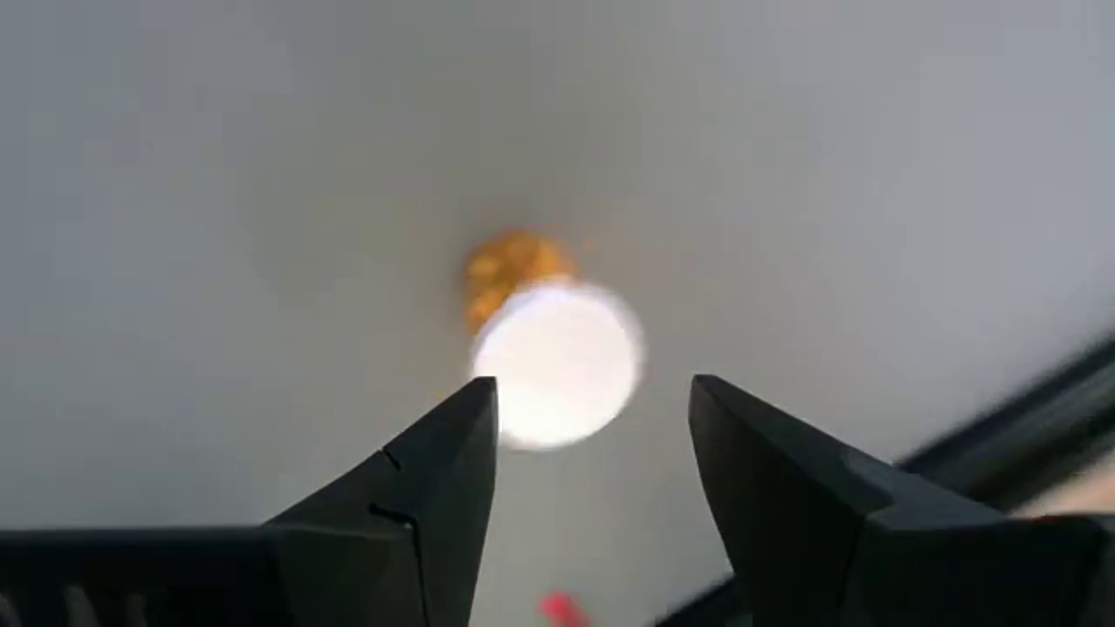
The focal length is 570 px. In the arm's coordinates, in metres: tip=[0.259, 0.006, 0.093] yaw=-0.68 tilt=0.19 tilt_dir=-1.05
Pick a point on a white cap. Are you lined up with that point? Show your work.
White cap: at (560, 340)
Going straight down, the gripper lands at: (574, 344)
Gap right in the image ≈ -0.004 m
Gap up in the image ≈ 0.002 m
Image right, in the arm's axes = (cos(yaw), sin(yaw)) = (cos(-0.68), sin(-0.68)) = (0.778, -0.629)
Image up, in the arm's axes = (-sin(yaw), cos(yaw)) = (0.629, 0.778)
Move = gap right × image right + gap up × image up = -0.004 × (0.778, -0.629) + 0.002 × (0.629, 0.778) = (-0.002, 0.004) m
New position = tip + move = (0.259, 0.006) + (-0.002, 0.004) = (0.257, 0.010) m
Distance to move = √((-0.002)² + 0.004²) = 0.004 m
Lined up (within 0.02 m)? 0.004 < 0.02, so yes
